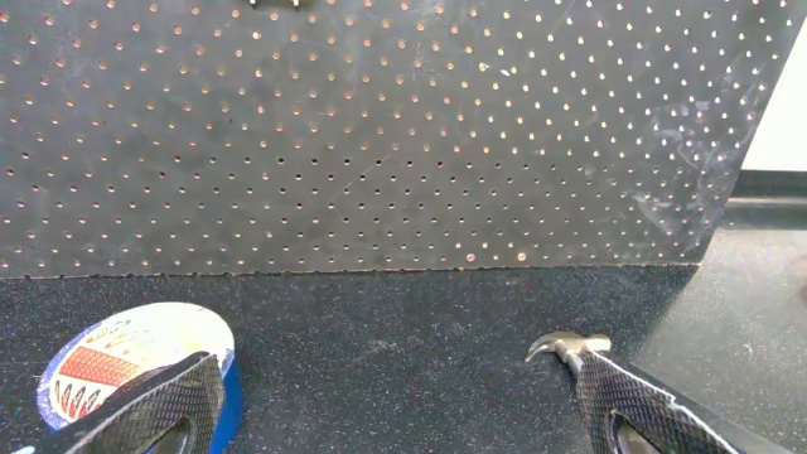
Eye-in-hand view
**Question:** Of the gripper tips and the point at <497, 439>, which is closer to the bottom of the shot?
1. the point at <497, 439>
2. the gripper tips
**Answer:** 1.

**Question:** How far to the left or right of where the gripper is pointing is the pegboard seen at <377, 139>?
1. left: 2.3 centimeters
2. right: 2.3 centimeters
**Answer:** 1.

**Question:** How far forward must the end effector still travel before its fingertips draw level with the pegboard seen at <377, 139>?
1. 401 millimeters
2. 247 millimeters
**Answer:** 2.

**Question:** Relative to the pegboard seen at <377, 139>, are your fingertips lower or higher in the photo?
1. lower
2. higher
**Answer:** 1.

